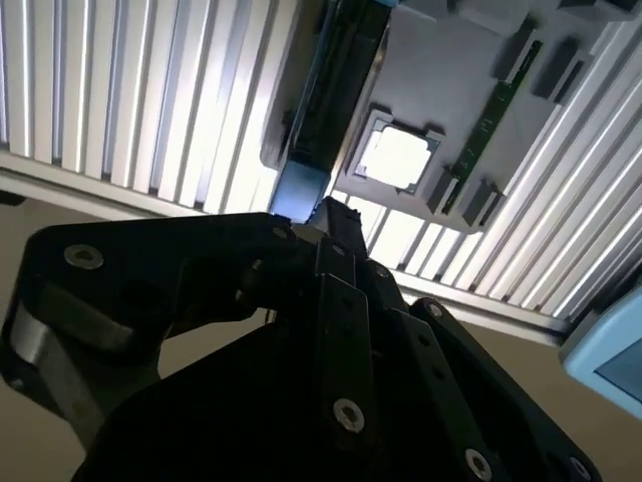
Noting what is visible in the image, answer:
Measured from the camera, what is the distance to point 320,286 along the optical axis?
0.093 metres

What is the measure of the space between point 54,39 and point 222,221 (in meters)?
0.288

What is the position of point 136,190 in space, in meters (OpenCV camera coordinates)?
(-0.161, -0.047, 0.342)

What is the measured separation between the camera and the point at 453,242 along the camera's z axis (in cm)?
37.5

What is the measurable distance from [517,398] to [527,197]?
306mm

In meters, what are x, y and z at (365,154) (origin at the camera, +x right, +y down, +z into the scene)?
(0.034, -0.071, 0.309)

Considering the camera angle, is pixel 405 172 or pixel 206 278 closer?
pixel 206 278

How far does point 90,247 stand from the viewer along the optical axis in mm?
73

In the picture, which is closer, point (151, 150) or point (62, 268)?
point (62, 268)

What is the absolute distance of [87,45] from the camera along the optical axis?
11.32 inches

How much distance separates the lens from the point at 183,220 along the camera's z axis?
94 millimetres

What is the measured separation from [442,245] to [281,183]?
0.796 feet

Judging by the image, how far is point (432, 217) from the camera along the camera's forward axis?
351 millimetres

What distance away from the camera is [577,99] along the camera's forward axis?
12.22 inches

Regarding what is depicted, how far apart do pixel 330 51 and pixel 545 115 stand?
0.772 feet

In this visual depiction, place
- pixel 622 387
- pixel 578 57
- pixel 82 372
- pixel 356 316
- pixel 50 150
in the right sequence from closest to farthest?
pixel 82 372 → pixel 356 316 → pixel 578 57 → pixel 50 150 → pixel 622 387

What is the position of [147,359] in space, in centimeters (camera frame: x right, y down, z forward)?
(-3.0, 2.0, 6.8)

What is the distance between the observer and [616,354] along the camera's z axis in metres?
0.393

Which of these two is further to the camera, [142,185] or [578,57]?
[142,185]

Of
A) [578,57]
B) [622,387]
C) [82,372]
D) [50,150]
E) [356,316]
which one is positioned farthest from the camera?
[622,387]

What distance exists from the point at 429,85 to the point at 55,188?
1.069 ft

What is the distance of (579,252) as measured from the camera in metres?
0.382

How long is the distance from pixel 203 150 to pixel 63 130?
0.371ft
